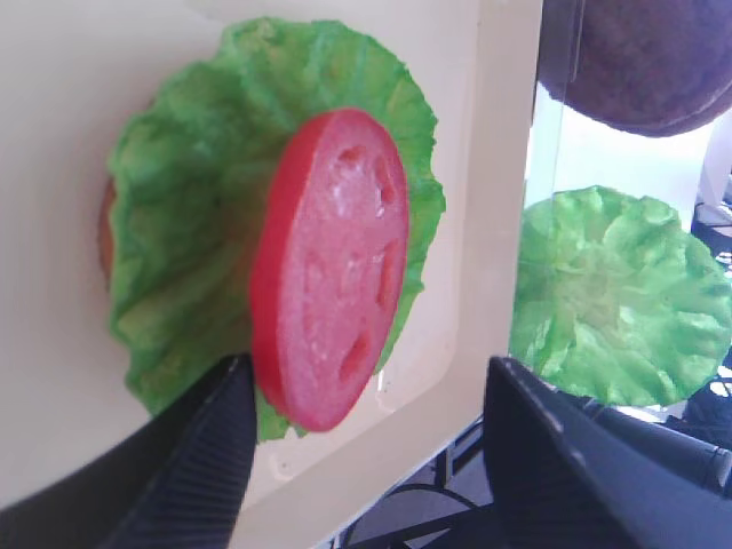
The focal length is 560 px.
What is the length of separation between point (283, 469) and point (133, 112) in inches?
5.38

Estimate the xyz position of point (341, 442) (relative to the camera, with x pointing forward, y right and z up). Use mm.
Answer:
(230, -11, -78)

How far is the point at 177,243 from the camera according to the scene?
0.425ft

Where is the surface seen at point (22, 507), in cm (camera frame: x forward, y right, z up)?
(6.6, -4.1, -3.0)

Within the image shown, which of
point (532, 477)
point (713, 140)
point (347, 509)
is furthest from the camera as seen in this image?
point (713, 140)

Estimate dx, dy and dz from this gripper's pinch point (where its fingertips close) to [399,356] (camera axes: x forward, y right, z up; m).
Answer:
(0.126, 0.013, -0.019)

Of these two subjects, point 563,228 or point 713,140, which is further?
point 713,140

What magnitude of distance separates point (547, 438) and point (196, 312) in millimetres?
87

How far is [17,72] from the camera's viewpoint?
0.117m

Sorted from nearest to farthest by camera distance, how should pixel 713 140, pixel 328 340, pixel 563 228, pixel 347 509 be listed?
pixel 328 340 → pixel 347 509 → pixel 563 228 → pixel 713 140

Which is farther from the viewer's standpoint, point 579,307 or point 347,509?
point 579,307

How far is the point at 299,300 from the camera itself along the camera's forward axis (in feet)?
0.396

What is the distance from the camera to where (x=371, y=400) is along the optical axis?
0.239m

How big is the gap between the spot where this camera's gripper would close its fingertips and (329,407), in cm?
2.4

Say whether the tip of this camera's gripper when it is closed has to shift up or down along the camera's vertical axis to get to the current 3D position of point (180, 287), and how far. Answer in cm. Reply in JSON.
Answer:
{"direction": "up", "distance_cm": 1.9}

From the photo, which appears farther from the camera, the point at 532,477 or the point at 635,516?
the point at 532,477

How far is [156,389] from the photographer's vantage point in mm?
132

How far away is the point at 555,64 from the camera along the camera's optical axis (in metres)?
0.248

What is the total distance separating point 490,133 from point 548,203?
0.173 ft

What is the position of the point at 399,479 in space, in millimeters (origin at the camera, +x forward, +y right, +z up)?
(223, 13, -91)

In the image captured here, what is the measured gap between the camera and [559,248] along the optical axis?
0.972 ft

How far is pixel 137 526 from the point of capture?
6.3cm

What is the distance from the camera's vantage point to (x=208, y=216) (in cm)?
13.5

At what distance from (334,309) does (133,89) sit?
0.234ft

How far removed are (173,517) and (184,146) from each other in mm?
78

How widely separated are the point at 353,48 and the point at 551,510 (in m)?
0.123

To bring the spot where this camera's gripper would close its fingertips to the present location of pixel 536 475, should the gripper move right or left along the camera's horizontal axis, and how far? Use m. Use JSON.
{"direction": "right", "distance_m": 0.026}
